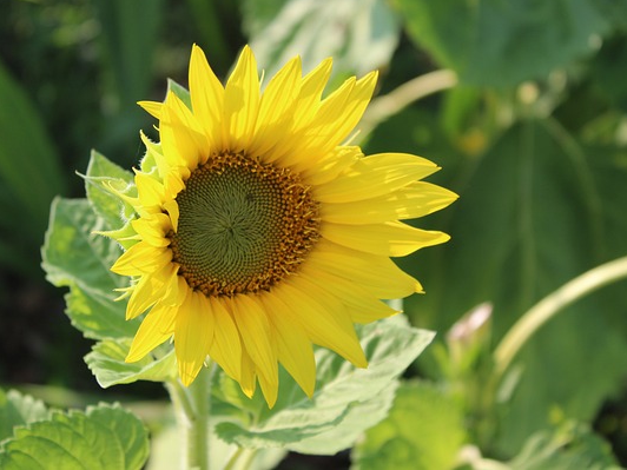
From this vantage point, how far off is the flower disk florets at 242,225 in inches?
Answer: 26.8 in
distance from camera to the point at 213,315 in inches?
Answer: 26.0 in
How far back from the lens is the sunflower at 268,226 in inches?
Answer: 27.2 in
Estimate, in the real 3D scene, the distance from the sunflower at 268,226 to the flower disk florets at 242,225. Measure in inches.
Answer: 0.6 in
